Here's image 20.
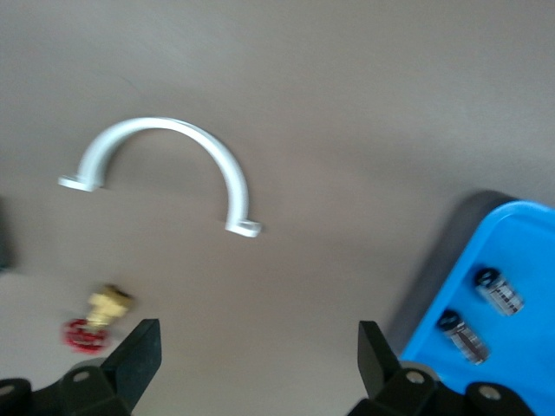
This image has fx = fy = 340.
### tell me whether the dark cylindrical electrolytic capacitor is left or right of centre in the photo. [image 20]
Right

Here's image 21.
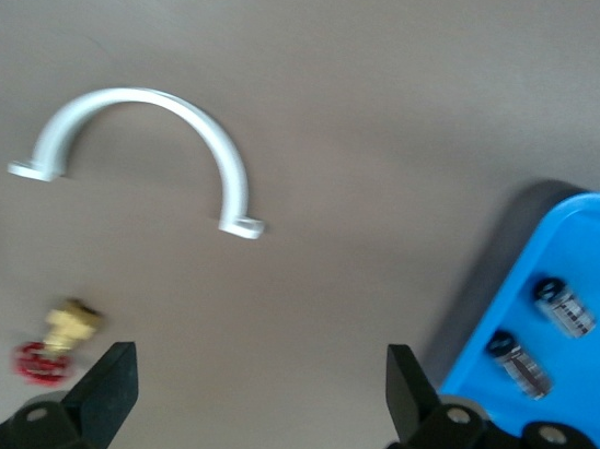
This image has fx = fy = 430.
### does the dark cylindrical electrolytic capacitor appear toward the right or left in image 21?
Right

